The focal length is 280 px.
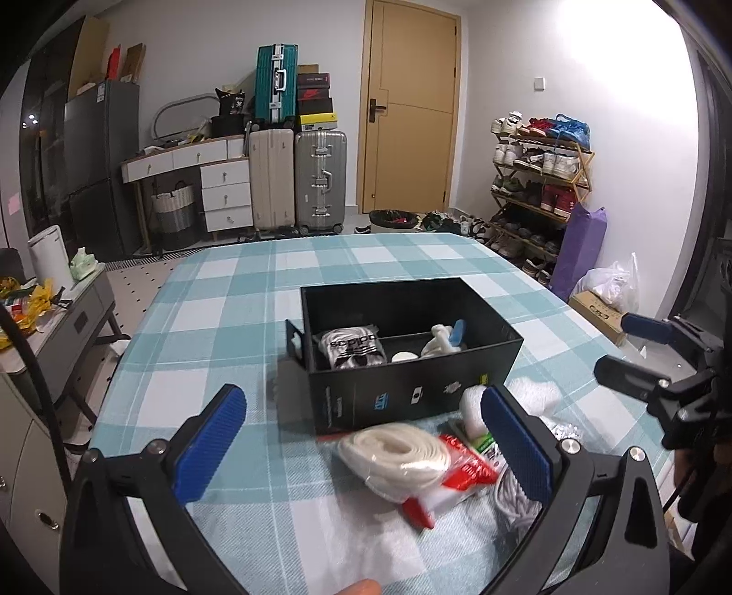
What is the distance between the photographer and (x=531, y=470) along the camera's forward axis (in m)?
0.062

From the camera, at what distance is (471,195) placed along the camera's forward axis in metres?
2.298

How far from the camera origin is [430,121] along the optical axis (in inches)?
83.19

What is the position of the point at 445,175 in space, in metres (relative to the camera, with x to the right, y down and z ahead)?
(0.784, -1.243, 2.443)

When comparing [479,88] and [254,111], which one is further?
[479,88]

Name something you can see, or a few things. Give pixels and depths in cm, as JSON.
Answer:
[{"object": "table", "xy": [220, 293], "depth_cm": 38.9}]

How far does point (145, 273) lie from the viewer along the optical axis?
1415mm

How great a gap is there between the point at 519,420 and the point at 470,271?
1.534ft

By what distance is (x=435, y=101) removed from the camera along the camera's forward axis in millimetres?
2008

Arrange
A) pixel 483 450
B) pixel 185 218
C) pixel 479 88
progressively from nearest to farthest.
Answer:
pixel 483 450
pixel 185 218
pixel 479 88

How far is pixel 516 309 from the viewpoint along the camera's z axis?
15.75 inches

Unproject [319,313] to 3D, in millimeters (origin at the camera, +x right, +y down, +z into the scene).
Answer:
(-46, 10, 285)

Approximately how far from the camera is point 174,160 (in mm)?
1378

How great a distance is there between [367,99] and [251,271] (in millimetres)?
2203

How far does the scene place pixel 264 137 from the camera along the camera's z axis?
4.938 feet

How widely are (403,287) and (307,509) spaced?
8.90 inches

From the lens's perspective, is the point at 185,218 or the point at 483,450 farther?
the point at 185,218

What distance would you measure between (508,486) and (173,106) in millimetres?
2631
